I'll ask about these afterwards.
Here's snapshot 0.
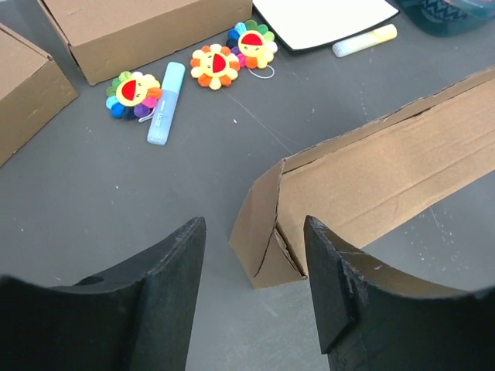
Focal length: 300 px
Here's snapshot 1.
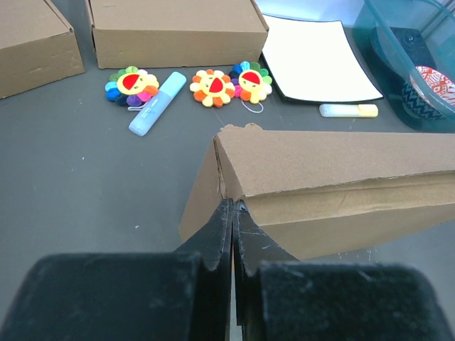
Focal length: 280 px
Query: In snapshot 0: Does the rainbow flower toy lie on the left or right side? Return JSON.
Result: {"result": "left"}
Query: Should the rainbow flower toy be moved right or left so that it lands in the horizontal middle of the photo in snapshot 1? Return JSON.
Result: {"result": "right"}
